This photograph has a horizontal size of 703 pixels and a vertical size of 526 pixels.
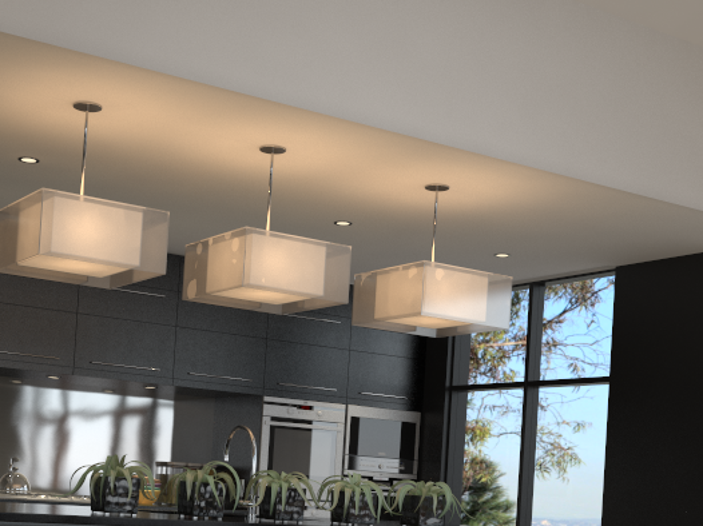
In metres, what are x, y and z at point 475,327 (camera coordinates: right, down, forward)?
(0.61, 0.33, 6.00)

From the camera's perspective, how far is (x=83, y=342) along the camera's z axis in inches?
294

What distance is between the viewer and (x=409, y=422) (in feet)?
29.4

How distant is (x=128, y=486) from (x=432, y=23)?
94.3 inches

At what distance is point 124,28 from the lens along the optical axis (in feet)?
14.7

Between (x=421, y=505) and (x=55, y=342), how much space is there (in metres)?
3.07

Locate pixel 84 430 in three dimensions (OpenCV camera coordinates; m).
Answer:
(-1.87, 1.16, 8.12)

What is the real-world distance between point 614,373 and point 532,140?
2.46 metres

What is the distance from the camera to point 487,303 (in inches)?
226

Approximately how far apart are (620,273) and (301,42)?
3.48 m

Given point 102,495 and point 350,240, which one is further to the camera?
point 350,240

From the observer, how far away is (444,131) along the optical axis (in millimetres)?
5324

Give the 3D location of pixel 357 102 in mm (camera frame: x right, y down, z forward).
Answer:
(17, -651, 5063)

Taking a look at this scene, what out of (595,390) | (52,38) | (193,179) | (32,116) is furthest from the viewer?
(595,390)

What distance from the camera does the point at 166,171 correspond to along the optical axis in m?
5.92

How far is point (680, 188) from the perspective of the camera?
244 inches

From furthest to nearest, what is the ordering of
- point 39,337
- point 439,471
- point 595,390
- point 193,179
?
point 439,471 > point 595,390 > point 39,337 > point 193,179

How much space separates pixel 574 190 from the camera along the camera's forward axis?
5971 millimetres

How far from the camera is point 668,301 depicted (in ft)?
24.1

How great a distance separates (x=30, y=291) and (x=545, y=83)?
3.44m

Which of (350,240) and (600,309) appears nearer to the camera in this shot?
(350,240)

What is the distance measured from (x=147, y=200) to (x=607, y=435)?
3.23 meters

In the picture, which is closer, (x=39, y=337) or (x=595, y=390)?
(x=39, y=337)
